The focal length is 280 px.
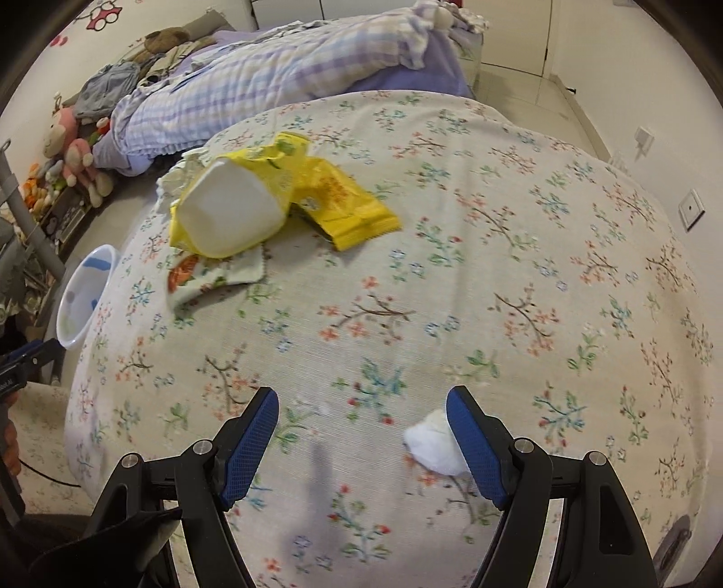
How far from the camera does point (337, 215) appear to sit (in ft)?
0.678

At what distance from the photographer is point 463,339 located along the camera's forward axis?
0.169 meters

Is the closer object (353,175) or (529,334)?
(529,334)

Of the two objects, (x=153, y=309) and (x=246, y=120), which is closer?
(x=153, y=309)

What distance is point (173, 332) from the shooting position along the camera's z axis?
0.196 m

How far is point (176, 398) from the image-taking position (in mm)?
170

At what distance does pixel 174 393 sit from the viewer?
0.172m

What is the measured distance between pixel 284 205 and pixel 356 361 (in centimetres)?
12.0

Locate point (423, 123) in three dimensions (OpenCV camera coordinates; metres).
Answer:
(0.070, -0.228, 0.263)

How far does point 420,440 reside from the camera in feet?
0.437

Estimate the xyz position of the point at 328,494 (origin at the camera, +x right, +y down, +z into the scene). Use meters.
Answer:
(-0.020, 0.100, 0.136)

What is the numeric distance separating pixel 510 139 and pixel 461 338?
0.876ft

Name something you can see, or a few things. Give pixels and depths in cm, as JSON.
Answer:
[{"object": "floral tablecloth", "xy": [498, 226], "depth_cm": 20.5}]

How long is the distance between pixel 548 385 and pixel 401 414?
3.96 inches

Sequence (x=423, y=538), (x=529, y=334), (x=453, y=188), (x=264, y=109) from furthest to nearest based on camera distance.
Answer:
(x=264, y=109)
(x=453, y=188)
(x=529, y=334)
(x=423, y=538)

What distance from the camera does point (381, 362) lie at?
167 millimetres

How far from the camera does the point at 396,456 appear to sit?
143 mm

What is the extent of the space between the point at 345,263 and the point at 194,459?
6.43 inches
